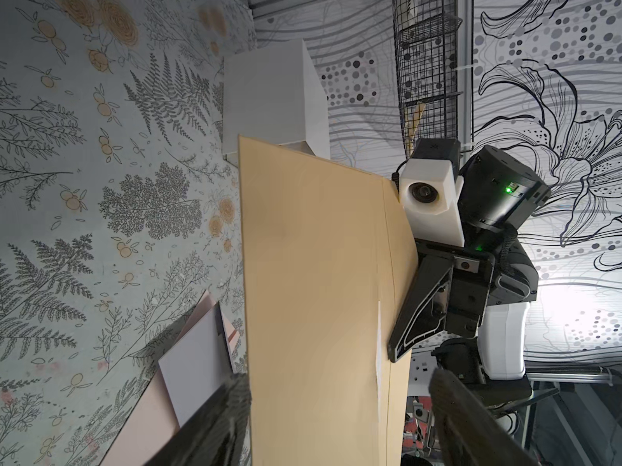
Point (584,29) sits 0.483 m from the camera.
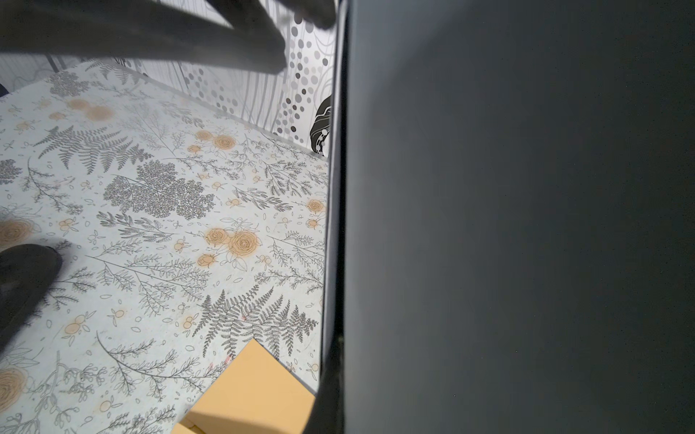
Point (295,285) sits 0.372 m from the camera.
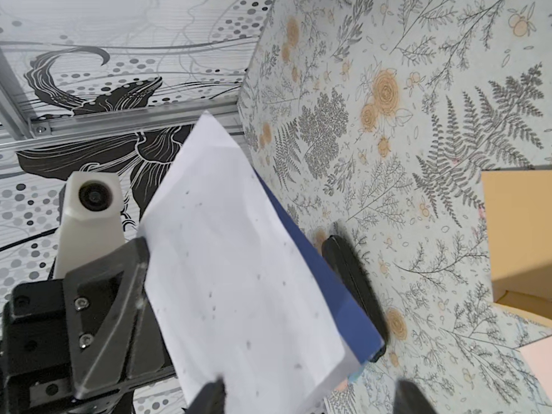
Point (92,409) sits 0.253 m from the camera.
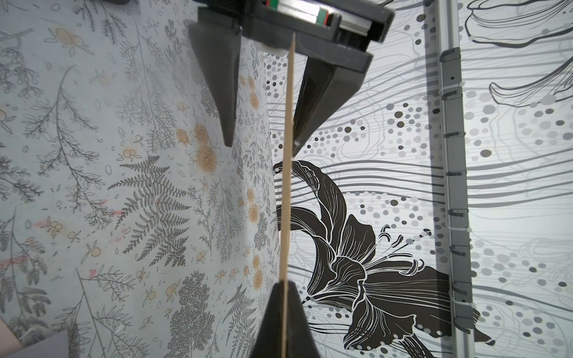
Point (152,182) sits 0.269 m from the camera.
